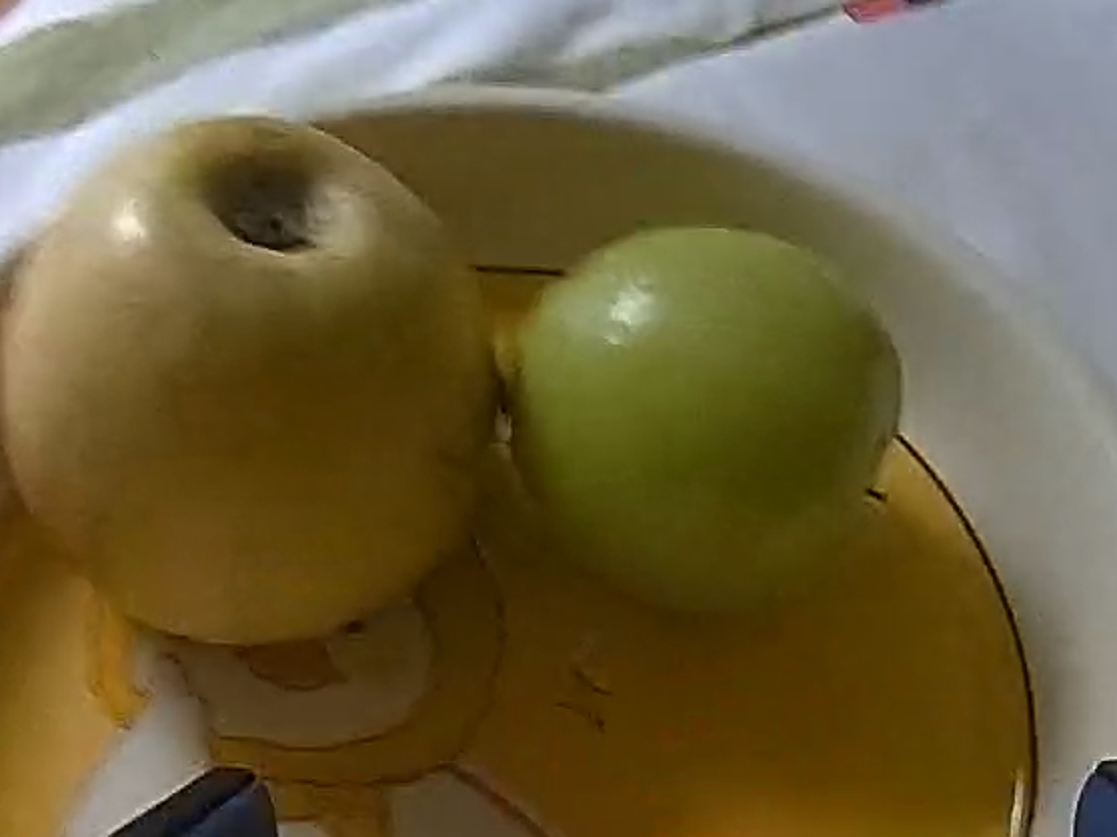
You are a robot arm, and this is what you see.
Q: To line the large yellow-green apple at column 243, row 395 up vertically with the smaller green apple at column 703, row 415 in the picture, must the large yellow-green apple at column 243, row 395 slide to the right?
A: yes
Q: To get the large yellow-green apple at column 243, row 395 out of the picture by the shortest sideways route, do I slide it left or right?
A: left
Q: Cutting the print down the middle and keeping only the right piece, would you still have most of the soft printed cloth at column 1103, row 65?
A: yes
